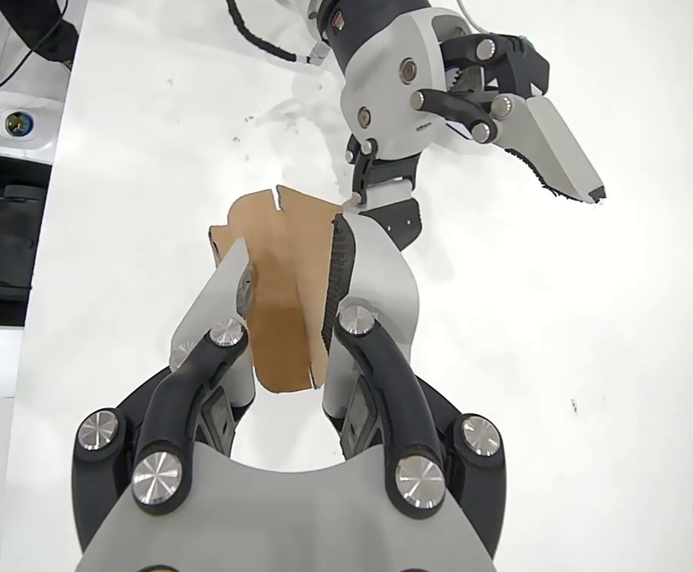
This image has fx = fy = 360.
> In three-dimensional space, how far apart are the surface at <617, 253> and the surface at <500, 118>, in centimetres?
24.7
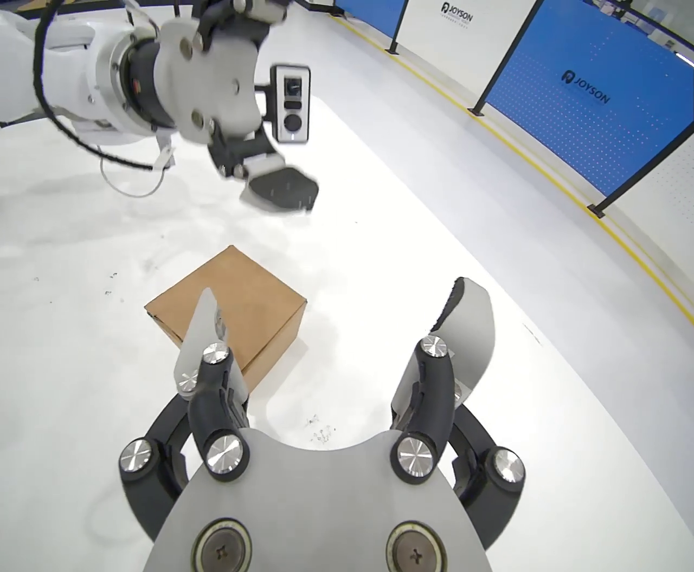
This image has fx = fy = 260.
> In three-dimensional space, how far apart are the surface at <149, 163> and the surface at <572, 391>, in centimetres?
64.2
